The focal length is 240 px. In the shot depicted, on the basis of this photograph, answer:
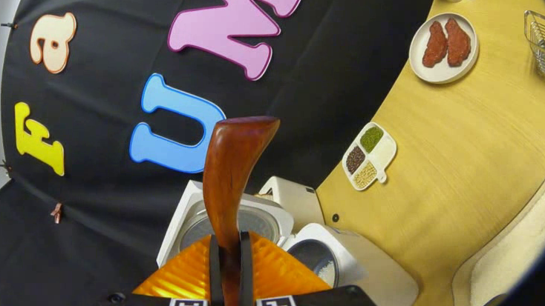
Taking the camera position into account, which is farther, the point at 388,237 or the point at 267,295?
the point at 388,237

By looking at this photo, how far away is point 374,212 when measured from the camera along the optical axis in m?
0.514

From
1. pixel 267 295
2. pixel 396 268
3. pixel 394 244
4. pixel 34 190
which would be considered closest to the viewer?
pixel 267 295

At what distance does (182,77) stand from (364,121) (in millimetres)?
596

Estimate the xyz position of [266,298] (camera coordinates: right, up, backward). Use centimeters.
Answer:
(0.1, -6.1, -7.3)

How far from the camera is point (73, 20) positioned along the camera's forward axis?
0.456 metres

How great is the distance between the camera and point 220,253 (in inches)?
4.73

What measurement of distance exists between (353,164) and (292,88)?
0.299 m

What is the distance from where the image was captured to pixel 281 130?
0.741 m

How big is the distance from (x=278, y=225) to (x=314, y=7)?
0.628 m

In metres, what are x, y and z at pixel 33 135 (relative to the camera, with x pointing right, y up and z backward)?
(-0.945, 0.044, -0.603)

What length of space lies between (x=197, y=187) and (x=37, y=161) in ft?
2.874

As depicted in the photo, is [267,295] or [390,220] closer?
[267,295]

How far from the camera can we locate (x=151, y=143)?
0.718 meters

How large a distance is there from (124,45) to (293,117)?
0.578 metres

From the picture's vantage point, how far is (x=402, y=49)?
0.621 m

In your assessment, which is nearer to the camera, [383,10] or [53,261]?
[383,10]

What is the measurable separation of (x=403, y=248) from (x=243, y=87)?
2.017 feet

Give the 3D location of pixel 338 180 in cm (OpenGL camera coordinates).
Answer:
(20.2, -9.7, -71.2)

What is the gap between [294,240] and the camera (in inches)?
18.09

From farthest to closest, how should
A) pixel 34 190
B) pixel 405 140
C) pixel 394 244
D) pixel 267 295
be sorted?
pixel 34 190 → pixel 405 140 → pixel 394 244 → pixel 267 295

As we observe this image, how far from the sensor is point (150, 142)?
2.354 ft

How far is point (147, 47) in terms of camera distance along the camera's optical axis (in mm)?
559
